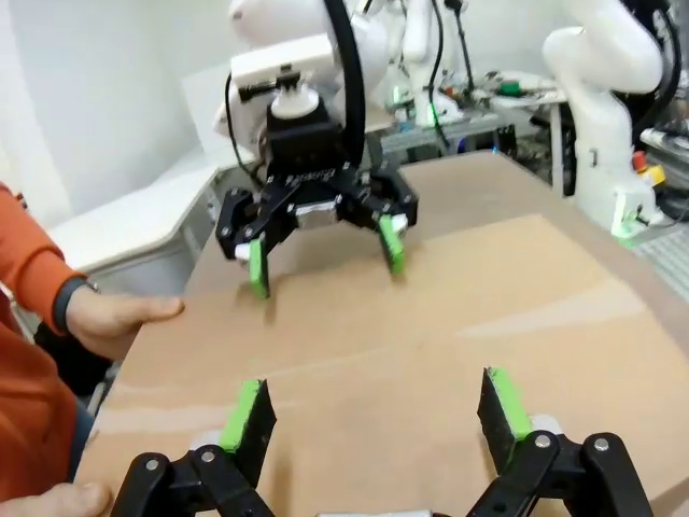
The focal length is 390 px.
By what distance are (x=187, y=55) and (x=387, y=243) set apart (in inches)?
112.77

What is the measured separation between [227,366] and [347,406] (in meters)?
0.088

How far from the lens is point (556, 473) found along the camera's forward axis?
0.083 metres

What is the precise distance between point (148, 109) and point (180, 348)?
7.539 ft

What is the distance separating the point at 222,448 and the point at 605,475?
4.07 inches

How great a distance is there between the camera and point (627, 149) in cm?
55.2

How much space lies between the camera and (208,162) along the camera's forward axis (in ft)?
5.522

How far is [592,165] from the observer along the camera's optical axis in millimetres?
589

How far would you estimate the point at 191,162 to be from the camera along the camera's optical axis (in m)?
1.820

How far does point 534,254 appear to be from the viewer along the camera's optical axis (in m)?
0.262

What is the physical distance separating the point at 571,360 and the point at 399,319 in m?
0.106

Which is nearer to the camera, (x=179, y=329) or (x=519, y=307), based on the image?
(x=519, y=307)

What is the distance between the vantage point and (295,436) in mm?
177

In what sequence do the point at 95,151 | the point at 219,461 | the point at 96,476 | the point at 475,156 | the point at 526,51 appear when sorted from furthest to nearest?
the point at 526,51, the point at 95,151, the point at 475,156, the point at 96,476, the point at 219,461

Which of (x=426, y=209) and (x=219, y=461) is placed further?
(x=426, y=209)

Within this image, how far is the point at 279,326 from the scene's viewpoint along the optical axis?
258 millimetres

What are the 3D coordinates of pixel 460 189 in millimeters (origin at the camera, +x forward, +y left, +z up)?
(624, -193, 126)

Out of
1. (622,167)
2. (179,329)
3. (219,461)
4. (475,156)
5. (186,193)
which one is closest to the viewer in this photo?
(219,461)

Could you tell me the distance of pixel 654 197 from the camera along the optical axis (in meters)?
0.607

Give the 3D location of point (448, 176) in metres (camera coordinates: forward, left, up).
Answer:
(0.681, -0.189, 0.160)

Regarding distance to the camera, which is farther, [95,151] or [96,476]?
[95,151]

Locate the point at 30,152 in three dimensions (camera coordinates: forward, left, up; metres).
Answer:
(1.206, 1.313, 0.468)

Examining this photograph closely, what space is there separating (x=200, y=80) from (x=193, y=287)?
1447 mm
